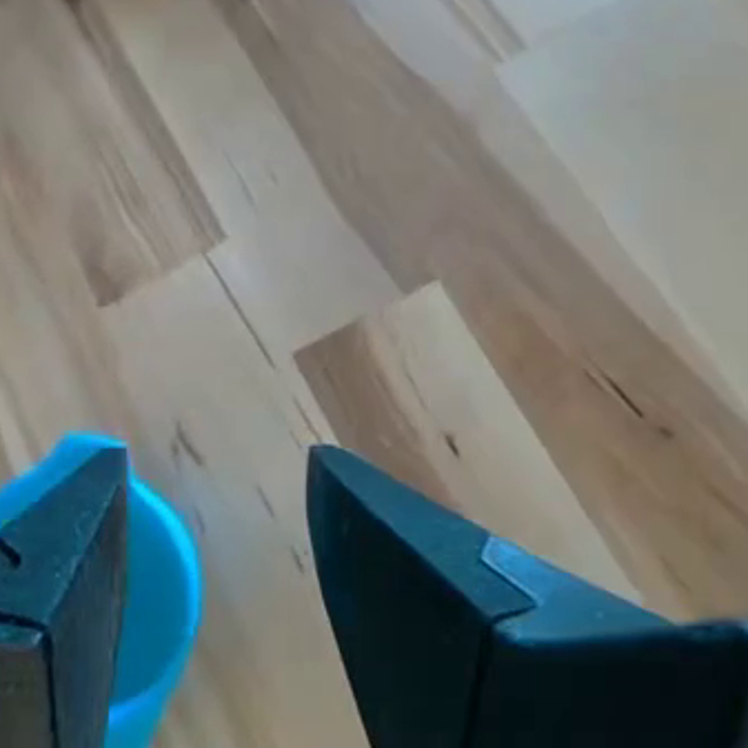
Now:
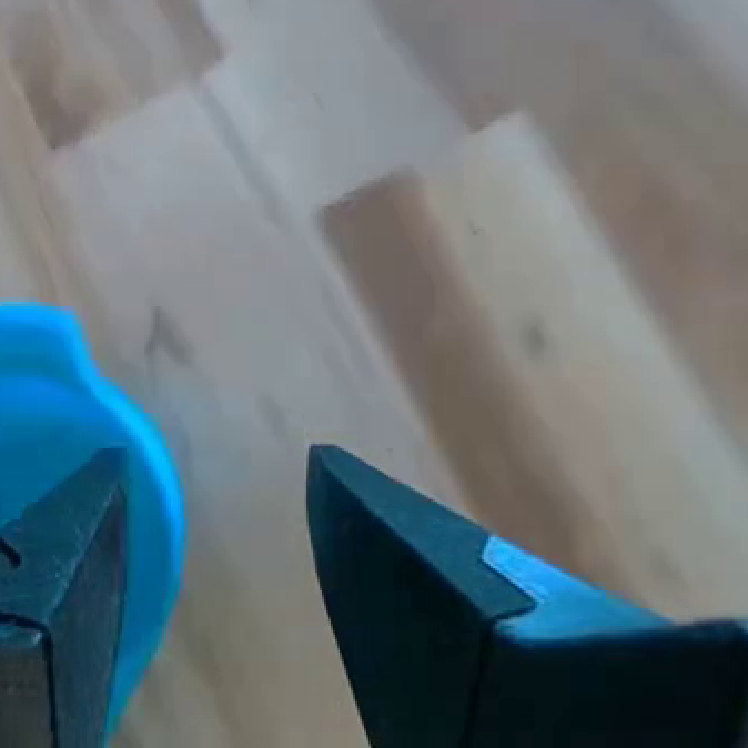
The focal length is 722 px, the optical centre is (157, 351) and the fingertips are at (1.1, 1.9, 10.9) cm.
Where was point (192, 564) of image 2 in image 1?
[211, 618]
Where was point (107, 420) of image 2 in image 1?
[147, 513]
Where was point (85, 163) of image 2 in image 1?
[125, 317]
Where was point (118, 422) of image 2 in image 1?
[155, 515]
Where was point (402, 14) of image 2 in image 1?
[353, 207]
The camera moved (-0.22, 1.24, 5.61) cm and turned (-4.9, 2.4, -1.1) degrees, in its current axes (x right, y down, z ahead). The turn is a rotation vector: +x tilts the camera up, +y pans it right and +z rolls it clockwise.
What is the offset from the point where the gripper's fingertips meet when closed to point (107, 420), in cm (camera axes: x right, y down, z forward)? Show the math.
Match in image 1: (147, 513)
Lens distortion: small
Without the rotation = (147, 513) rotated by (4.9, -2.4, 1.1) degrees = (115, 449)
Parallax in y = 449 - 420 = 29 px
Pixels from centre = 449 - 351 = 98 px
Depth = (focal length × move down - pixels from centre × move ahead) / parallax = (722 × 1.24 - 98 × 5.61) / 29 = (895.28 - 549.78) / 29 = 345.5 / 29 = 11.9 cm
Right of the camera = (x - centre x) × depth / focal length = (107 - 157) × 11.9 / 722 = -0.8 cm
Down from the camera = (y - centre y) × depth / focal length = (420 - 351) × 11.9 / 722 = 1.1 cm
From the fingertips = (right, down, depth) - fingertips = (-0.8, 1.1, 11.9) - (1.1, 1.9, 10.9) = (-1.9, -0.8, 1.0) cm
Between the fingers? maybe
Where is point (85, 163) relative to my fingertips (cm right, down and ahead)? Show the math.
Match in image 1: (125, 317)
Lens distortion: small
Without the rotation = (125, 317) rotated by (4.9, -2.4, 1.1) degrees = (96, 254)
Parallax in y = 254 - 163 = 91 px
Pixels from centre = 254 - 351 = -97 px
Depth = (focal length × move down - pixels from centre × move ahead) / parallax = (722 × 1.24 - (-97) × 5.61) / 91 = (895.28 - (-544.17)) / 91 = 1439.45 / 91 = 15.8 cm
Right of the camera = (x - centre x) × depth / focal length = (85 - 157) × 15.8 / 722 = -1.6 cm
Down from the camera = (y - centre y) × depth / focal length = (163 - 351) × 15.8 / 722 = -4.1 cm
From the fingertips = (right, down, depth) - fingertips = (-1.6, -4.1, 15.8) - (1.1, 1.9, 10.9) = (-2.7, -6.0, 4.9) cm
Between the fingers? no
